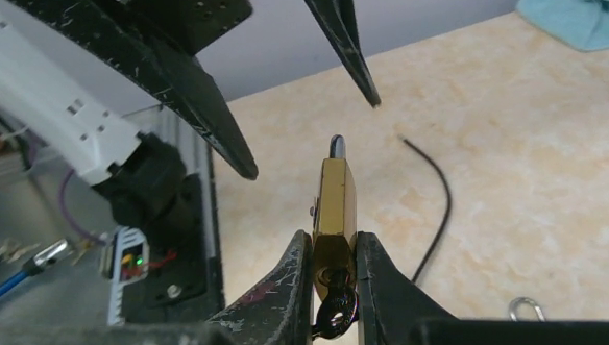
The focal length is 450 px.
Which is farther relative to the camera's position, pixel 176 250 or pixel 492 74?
pixel 492 74

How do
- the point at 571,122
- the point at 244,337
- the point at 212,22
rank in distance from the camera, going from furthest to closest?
the point at 571,122
the point at 212,22
the point at 244,337

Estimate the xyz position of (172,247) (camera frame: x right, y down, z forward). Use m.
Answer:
(-0.159, 0.092, 0.571)

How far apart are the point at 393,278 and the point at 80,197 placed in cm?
69.1

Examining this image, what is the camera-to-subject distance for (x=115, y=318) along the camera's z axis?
1.754 feet

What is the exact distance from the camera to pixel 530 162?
1.748 ft

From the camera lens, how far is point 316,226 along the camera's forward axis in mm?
123

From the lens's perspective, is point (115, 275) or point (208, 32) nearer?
point (208, 32)

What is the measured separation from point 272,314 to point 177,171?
463mm

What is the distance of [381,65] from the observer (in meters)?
0.748

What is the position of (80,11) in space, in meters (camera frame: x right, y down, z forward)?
(-0.080, -0.058, 0.172)

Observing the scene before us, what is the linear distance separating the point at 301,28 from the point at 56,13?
24.98 inches

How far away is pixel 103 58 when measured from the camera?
18.3 cm

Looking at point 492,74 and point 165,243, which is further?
point 492,74

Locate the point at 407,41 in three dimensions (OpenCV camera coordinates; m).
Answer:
(0.192, -0.243, 0.822)

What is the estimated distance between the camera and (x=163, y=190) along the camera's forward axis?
20.06 inches

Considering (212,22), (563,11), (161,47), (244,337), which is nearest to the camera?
(244,337)

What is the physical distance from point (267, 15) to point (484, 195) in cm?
45.4

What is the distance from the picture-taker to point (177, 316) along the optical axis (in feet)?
1.684

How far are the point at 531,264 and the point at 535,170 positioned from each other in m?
0.133

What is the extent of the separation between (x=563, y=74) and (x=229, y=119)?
58.8cm

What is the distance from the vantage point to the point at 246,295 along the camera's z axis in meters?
0.094

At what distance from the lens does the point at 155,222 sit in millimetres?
533
